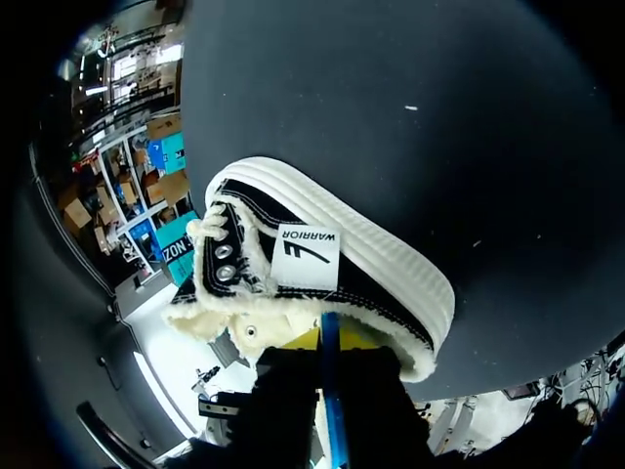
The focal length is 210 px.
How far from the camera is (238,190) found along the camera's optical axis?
14.5 centimetres

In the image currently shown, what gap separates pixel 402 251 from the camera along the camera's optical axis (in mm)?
114

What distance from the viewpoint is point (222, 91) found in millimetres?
164

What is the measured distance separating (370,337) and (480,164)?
0.098 meters

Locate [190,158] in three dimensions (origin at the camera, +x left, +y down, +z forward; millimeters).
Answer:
(300, -202, 354)

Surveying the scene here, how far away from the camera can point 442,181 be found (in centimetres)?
8.6

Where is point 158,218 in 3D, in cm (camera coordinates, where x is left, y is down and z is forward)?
(247.7, -46.0, 228.4)

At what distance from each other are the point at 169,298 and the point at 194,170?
144.72 inches

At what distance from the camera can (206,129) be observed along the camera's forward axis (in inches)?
9.23

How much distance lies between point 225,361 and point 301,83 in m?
3.279

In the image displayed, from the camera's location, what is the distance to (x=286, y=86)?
11.3 cm

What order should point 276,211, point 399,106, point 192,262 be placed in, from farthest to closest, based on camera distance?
point 192,262, point 276,211, point 399,106

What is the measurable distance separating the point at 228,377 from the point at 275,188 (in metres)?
3.202

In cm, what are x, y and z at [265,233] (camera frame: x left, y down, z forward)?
(3.7, -1.0, 12.2)

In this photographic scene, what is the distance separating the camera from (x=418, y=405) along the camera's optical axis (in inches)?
63.64

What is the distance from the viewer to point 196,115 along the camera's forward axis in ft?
0.784

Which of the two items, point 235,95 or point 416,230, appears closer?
point 416,230

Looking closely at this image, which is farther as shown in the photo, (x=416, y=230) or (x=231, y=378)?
(x=231, y=378)

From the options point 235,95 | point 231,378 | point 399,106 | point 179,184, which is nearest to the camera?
point 399,106

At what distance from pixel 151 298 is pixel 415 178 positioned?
4.260 m

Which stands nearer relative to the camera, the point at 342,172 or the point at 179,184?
the point at 342,172

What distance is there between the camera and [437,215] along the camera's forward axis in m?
0.096

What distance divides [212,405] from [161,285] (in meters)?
4.035
